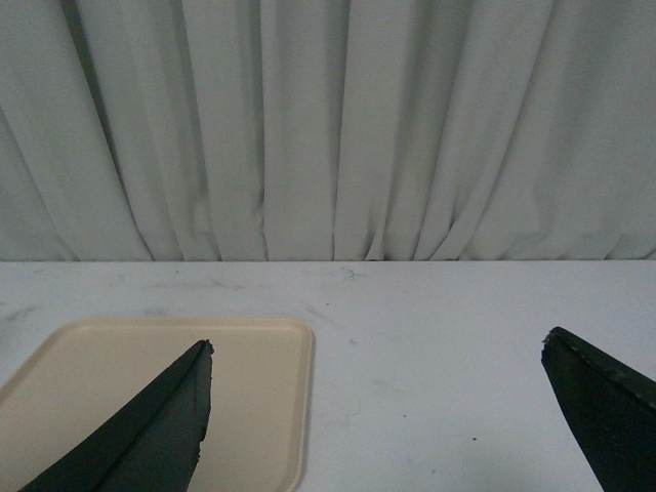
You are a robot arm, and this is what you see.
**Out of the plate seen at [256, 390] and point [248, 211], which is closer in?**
plate seen at [256, 390]

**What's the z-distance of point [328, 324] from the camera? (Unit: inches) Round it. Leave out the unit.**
20

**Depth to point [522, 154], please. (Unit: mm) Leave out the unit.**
513

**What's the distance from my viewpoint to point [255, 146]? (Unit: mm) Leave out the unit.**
508

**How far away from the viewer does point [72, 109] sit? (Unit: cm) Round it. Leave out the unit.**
48

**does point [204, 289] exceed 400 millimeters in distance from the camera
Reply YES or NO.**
YES

